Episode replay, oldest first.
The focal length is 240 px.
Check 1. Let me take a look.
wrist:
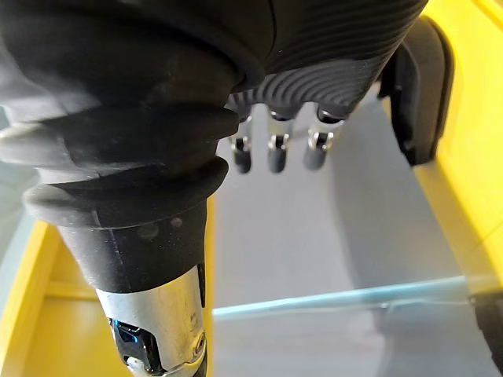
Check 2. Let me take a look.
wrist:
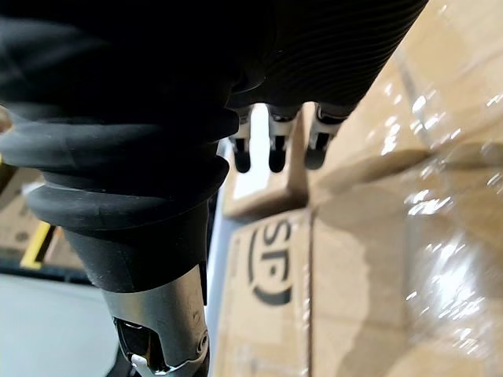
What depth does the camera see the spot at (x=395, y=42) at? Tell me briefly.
About 6.9 cm.
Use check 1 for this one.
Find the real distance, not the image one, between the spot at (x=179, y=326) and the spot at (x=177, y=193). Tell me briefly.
About 5.6 cm.
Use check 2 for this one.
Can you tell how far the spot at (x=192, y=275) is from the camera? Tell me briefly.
Estimated at 7.9 cm.
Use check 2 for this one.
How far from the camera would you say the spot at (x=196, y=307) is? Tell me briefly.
Looks like 8.7 cm.
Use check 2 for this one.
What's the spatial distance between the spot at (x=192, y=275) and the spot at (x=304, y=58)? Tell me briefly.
Approximately 7.7 cm.
